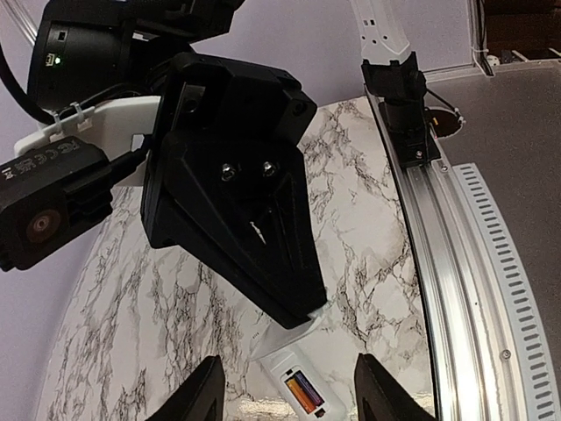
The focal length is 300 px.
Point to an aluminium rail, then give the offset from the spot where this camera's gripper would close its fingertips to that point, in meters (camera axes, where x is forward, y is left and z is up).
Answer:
(438, 263), offset (0.224, -0.180, -0.003)

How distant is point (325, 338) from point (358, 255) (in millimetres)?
114

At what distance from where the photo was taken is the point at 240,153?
0.404ft

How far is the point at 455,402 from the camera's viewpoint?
21.6 cm

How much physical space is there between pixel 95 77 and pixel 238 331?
32.5cm

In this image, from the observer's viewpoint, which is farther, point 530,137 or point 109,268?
point 109,268

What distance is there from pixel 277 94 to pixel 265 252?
0.07 m

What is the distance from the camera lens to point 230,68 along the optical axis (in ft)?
0.36

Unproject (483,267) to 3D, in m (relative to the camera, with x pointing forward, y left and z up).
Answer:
(0.288, -0.229, -0.059)

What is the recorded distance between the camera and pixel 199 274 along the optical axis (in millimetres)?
447

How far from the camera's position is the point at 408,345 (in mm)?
273

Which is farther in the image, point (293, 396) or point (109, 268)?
point (109, 268)

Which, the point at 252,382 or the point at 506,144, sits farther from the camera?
the point at 506,144

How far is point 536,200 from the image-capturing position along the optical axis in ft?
0.99

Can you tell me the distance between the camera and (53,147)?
0.272 feet

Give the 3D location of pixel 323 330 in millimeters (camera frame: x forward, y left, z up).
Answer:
(321, -44, -130)

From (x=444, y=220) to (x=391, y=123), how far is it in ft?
0.66

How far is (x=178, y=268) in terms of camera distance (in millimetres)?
475
